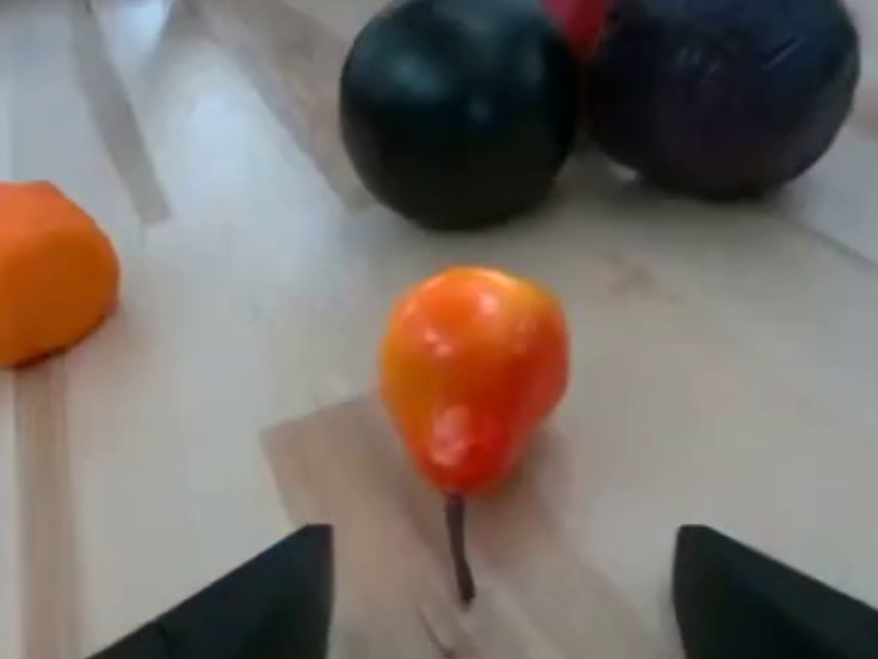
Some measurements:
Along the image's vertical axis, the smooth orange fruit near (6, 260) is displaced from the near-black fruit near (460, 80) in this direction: down.
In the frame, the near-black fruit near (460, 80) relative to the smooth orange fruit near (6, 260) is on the right.
